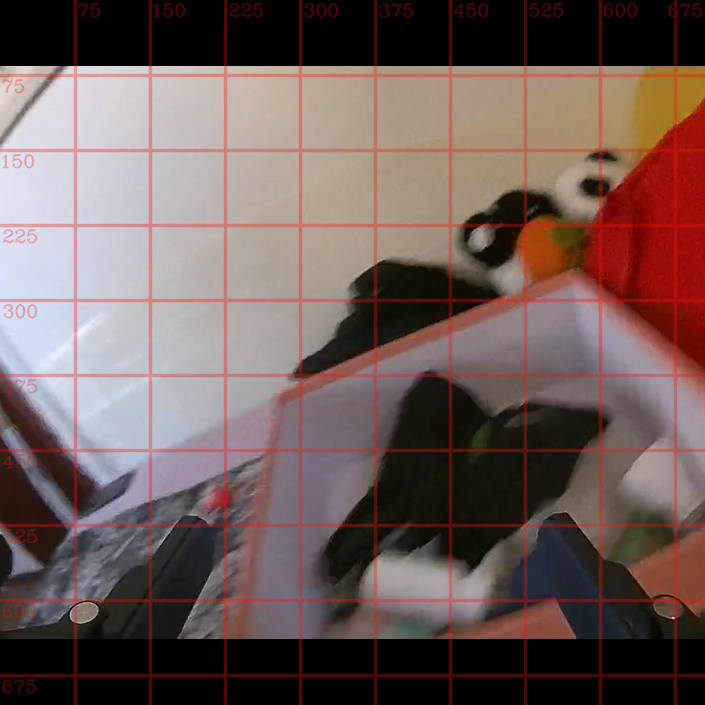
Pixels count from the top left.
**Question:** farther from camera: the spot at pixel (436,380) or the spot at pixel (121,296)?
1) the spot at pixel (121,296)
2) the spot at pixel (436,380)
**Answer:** 1

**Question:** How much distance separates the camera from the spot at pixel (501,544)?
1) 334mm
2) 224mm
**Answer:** 1

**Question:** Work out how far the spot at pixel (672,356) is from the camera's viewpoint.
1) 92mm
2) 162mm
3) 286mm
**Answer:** 3

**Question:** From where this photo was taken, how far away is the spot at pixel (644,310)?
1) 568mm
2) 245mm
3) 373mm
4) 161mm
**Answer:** 3

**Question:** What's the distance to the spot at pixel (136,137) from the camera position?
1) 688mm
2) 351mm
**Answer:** 1

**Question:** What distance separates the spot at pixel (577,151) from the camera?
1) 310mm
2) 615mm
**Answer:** 2

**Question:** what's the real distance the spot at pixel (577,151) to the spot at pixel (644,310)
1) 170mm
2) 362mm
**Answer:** 2

